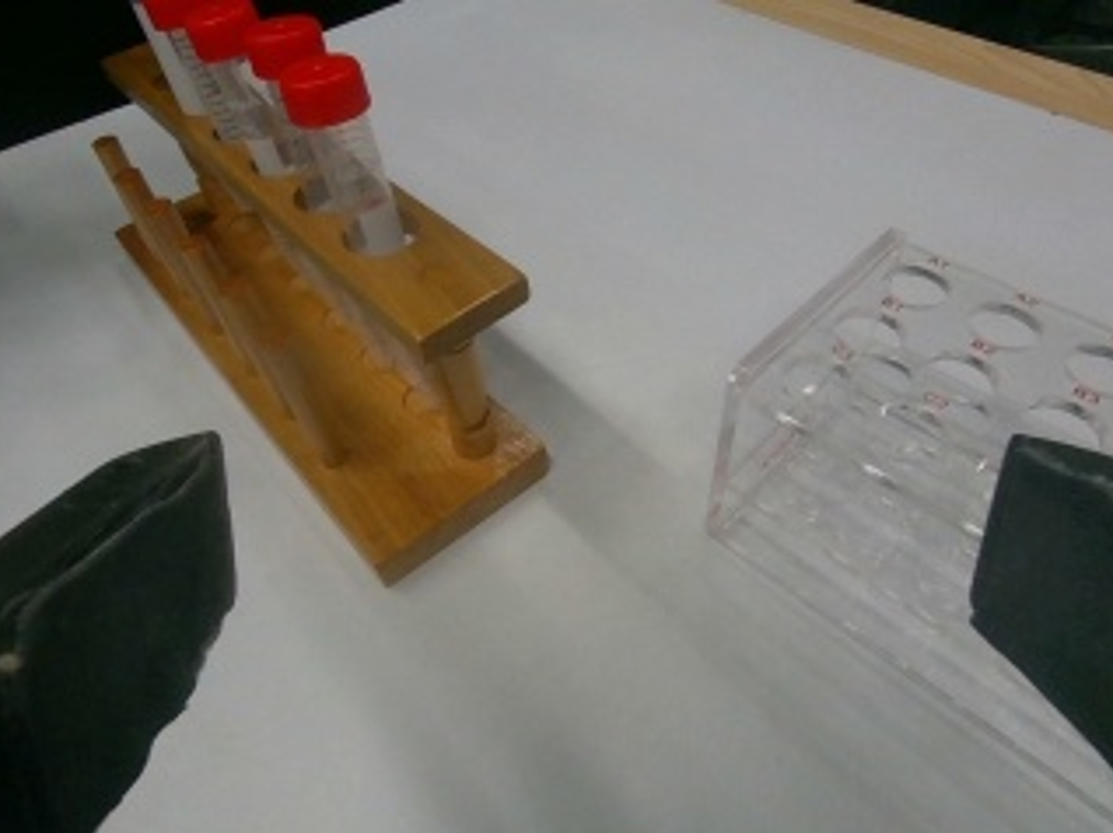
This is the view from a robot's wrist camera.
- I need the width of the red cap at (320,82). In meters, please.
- 0.02 meters
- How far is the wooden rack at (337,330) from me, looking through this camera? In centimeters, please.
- 30 centimeters
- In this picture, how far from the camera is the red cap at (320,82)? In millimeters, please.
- 180 millimeters
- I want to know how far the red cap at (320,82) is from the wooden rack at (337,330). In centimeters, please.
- 13 centimeters
